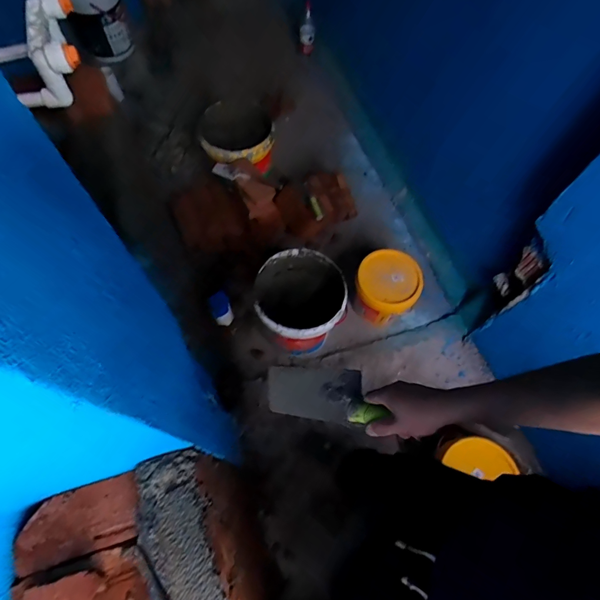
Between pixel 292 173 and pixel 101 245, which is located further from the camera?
pixel 292 173

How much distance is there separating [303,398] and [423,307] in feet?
3.52

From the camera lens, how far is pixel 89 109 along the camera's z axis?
0.80m

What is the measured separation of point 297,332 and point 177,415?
0.61m

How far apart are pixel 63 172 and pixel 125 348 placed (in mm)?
209

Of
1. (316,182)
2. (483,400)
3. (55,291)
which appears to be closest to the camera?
(55,291)

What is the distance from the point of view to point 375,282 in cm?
138.5

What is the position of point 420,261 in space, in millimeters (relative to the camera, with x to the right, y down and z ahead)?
(525, -167, 1651)

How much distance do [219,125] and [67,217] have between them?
1363mm

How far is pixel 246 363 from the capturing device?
1.49 metres

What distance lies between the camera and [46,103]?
60.5 cm

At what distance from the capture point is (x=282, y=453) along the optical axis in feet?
4.15

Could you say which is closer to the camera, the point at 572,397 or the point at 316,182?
the point at 572,397

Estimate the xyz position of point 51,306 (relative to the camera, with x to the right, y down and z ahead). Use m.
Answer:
(-0.201, 0.005, 0.308)

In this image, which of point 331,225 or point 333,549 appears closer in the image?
point 333,549

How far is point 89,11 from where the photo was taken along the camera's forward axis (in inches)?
73.45

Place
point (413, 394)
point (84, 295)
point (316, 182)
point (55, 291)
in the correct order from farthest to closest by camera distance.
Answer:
point (316, 182) > point (413, 394) > point (84, 295) > point (55, 291)

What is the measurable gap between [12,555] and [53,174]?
64.7 centimetres

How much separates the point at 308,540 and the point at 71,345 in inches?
45.30

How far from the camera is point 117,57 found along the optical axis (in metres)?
2.07

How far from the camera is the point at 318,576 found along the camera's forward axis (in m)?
1.15

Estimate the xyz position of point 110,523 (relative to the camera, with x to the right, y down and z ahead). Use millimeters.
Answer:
(-329, 389, 660)

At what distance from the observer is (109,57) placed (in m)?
2.04
